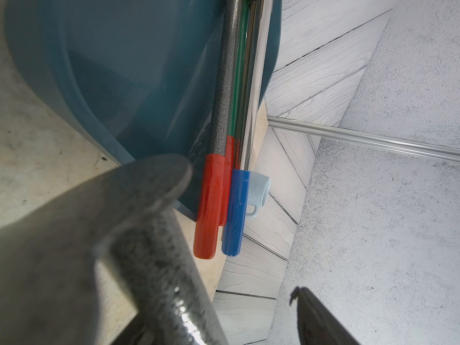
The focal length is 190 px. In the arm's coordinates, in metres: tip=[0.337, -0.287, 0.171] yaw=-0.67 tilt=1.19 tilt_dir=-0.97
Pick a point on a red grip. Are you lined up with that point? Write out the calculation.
Red grip: pixel (207, 225)
Spot straight below the gripper: (33, 201)
Offset right in the picture ~ 0.069 m
Offset up in the picture ~ -0.066 m
Picture right, in the arm's axes = (cos(yaw), sin(yaw)) = (cos(-0.67), sin(-0.67)) = (0.784, -0.621)
Picture up, in the arm's axes = (-sin(yaw), cos(yaw)) = (0.621, 0.784)
Move = offset right * picture right + offset up * picture up = 0.069 * (0.784, -0.621) + (-0.066) * (0.621, 0.784) = (0.013, -0.095) m
Target = tip + move = (0.337, -0.287) + (0.013, -0.095) = (0.350, -0.382) m
Distance to move = sqrt(0.013**2 + (-0.095)**2) = 0.096 m
Lined up (within 0.02 m)? 0.096 >= 0.02, so no
